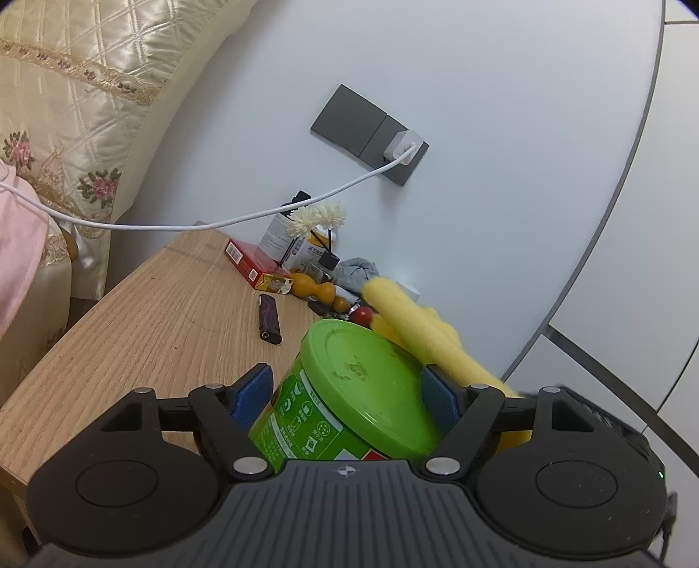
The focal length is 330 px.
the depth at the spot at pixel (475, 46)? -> 38.4 centimeters
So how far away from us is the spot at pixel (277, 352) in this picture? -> 24.7 centimeters
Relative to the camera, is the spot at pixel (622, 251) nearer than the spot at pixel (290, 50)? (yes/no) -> no
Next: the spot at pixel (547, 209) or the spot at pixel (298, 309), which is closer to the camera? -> the spot at pixel (298, 309)
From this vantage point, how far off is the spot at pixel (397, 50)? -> 37.5 centimeters
